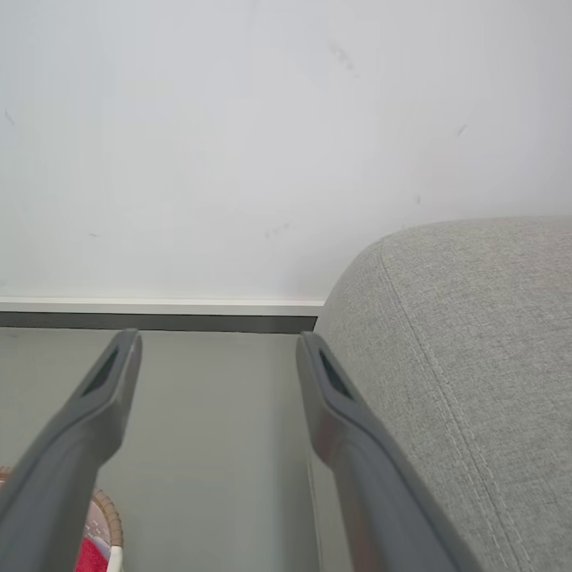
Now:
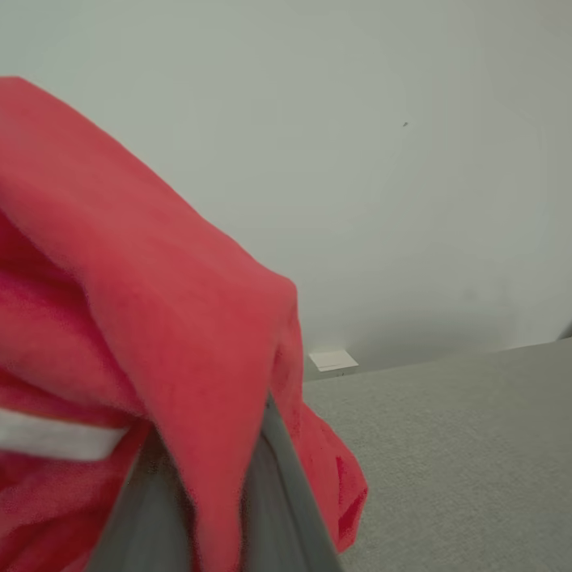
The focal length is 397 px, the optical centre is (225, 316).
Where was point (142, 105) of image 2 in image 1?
out of view
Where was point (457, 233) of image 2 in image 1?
out of view
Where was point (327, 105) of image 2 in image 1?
out of view
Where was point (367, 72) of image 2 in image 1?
out of view
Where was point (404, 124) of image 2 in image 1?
out of view
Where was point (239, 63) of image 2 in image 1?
out of view
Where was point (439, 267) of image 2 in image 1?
out of view
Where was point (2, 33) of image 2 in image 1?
out of view
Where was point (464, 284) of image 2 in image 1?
out of view
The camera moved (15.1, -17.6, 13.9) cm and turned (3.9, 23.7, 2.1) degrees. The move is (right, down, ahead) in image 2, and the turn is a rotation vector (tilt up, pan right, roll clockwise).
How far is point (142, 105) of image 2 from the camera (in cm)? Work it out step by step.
Same point in image 1: out of view, so can't triangulate
Depth by eye ~ 33.7 cm
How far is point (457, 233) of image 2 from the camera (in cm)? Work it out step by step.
Same point in image 1: out of view, so can't triangulate
Depth by eye ~ 50.6 cm
